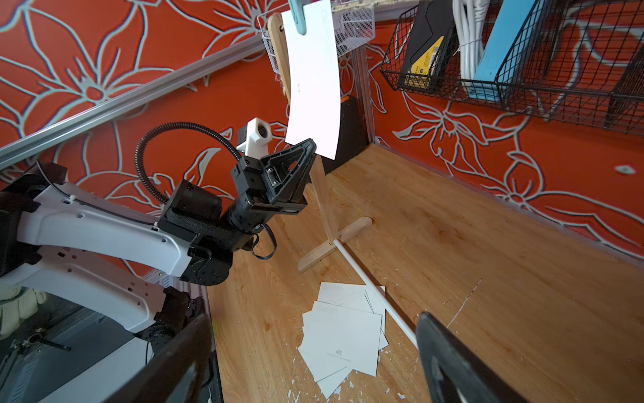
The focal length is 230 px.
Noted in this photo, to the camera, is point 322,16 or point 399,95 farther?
point 399,95

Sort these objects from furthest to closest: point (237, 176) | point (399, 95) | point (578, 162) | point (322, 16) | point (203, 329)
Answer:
1. point (399, 95)
2. point (578, 162)
3. point (237, 176)
4. point (322, 16)
5. point (203, 329)

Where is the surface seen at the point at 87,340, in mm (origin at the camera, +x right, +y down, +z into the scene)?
(-609, 359, 603)

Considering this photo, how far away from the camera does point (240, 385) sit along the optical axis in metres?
0.424

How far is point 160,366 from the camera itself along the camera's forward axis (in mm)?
66

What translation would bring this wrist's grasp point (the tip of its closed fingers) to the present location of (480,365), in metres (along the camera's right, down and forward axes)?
(0.049, -0.004, -0.028)

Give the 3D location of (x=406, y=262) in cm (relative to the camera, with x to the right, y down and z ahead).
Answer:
(20.3, 13.6, 50.3)

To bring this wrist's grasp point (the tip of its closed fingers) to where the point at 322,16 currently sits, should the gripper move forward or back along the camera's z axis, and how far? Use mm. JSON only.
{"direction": "forward", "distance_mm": 109}

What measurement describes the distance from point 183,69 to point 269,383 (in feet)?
2.132

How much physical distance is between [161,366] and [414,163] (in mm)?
769

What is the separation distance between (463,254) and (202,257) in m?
0.504

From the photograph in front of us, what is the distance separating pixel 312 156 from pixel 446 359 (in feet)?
0.809

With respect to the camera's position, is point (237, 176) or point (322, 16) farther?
point (237, 176)

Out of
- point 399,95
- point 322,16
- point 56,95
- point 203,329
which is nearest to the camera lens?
point 203,329

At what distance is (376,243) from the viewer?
0.558 meters

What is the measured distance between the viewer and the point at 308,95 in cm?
27.6

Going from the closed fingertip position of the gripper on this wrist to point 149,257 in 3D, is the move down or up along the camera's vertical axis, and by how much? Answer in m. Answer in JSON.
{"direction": "down", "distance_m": 0.028}

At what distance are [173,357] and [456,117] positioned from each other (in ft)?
2.246

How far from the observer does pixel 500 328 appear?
1.226ft

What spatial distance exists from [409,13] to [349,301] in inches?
24.08

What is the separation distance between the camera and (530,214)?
1.633 feet

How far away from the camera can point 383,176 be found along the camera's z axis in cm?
72.5

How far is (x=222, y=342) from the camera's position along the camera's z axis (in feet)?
1.619

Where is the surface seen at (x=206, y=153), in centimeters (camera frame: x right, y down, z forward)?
(-31.8, -11.6, 65.8)

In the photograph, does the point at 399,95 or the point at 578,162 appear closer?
the point at 578,162

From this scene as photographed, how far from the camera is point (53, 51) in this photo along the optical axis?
0.439m

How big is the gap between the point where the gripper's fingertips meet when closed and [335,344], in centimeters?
39.3
